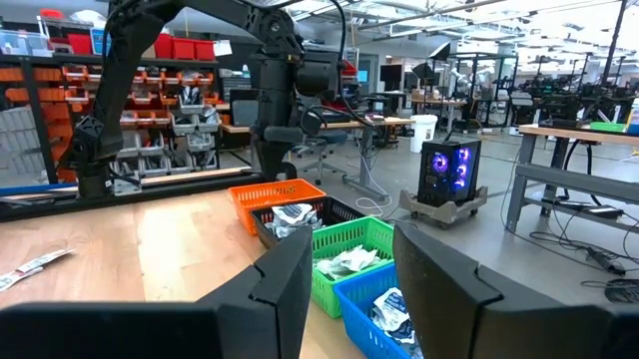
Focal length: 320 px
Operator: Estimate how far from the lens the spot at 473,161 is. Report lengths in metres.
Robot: 2.404 m, roughly.
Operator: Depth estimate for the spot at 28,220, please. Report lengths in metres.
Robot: 0.574 m.
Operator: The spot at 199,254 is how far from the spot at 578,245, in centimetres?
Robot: Around 245.1 cm, point to point.
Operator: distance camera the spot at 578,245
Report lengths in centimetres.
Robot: Somewhere near 206.4 cm.
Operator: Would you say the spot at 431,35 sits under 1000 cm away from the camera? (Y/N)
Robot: Y.
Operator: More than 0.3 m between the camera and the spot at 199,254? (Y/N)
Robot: Y.
